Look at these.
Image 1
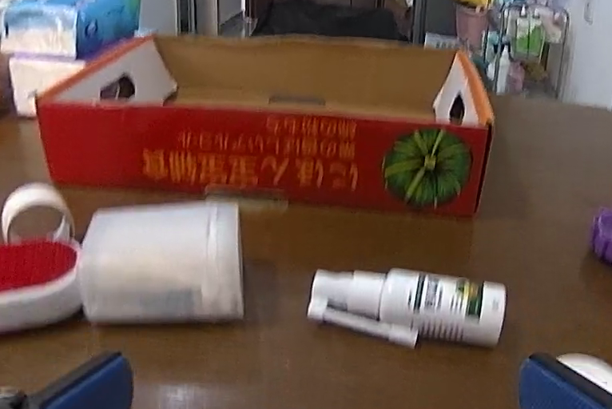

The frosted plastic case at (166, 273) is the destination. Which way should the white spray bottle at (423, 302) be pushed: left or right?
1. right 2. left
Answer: 2
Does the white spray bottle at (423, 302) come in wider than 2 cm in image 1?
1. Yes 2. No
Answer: 1
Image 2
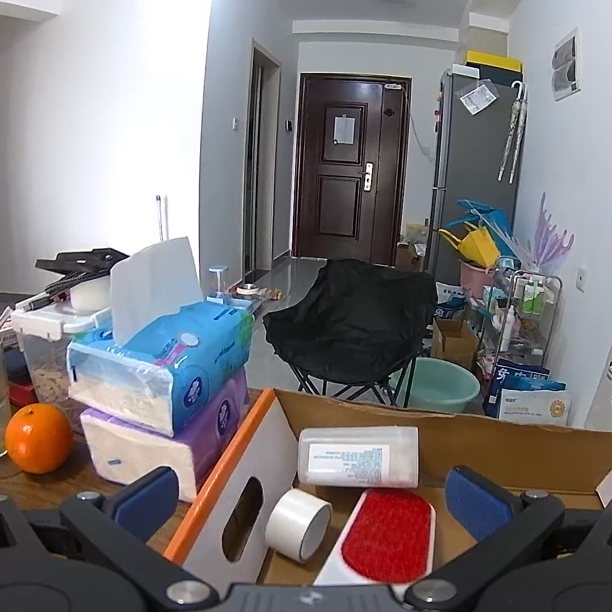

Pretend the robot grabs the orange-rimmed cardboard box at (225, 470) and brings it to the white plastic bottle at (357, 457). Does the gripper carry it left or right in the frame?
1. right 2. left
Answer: 1
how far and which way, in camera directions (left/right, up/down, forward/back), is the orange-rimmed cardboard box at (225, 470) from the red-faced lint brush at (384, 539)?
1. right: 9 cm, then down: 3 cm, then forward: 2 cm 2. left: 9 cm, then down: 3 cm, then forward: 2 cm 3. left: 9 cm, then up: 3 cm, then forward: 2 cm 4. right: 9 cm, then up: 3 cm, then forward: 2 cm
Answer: 3
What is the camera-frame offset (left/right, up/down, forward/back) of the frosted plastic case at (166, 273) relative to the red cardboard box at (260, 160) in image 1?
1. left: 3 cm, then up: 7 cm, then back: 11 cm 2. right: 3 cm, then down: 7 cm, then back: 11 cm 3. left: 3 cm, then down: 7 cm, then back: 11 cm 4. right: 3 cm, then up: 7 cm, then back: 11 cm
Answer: 3
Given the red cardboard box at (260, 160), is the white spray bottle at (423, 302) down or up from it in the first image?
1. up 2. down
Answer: 2
